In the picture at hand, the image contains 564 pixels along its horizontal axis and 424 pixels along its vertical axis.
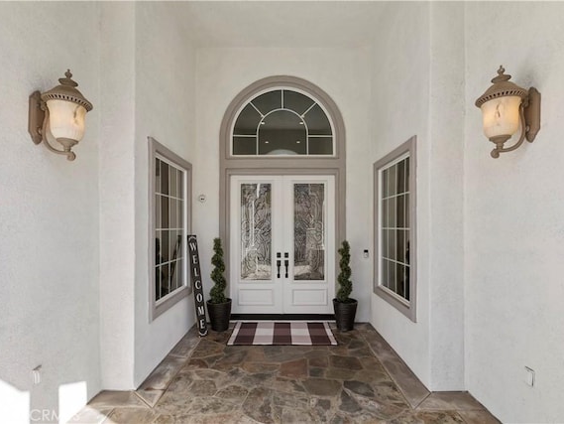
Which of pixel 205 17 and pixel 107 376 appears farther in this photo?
pixel 205 17

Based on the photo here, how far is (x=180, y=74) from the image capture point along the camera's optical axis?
4232mm

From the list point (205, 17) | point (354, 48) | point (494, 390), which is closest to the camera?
point (494, 390)

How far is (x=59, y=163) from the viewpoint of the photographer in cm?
237

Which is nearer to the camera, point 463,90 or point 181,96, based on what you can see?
point 463,90

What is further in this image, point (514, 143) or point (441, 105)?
point (441, 105)

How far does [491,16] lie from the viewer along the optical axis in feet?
8.63

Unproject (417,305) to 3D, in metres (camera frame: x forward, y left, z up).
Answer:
(3.13, -1.29, -0.88)

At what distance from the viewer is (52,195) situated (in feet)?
7.50

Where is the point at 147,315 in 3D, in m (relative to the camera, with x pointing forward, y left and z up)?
(3.10, 1.27, -0.97)

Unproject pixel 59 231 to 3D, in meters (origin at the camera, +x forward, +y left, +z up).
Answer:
(2.37, 1.61, -0.14)

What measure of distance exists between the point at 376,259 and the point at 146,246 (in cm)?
298

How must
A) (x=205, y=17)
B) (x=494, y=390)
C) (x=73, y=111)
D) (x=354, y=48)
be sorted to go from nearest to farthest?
1. (x=73, y=111)
2. (x=494, y=390)
3. (x=205, y=17)
4. (x=354, y=48)

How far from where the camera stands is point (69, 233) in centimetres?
248

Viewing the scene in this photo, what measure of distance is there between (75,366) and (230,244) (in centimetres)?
269

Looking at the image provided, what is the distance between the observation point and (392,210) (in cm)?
408

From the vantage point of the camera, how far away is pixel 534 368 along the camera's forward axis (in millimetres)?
2149

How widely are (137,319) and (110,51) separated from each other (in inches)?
92.6

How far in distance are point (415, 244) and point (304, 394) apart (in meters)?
1.71

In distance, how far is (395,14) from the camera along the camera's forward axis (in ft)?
12.4

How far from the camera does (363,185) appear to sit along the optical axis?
16.1ft

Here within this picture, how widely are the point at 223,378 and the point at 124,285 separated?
1.29 meters

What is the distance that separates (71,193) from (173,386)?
1894mm
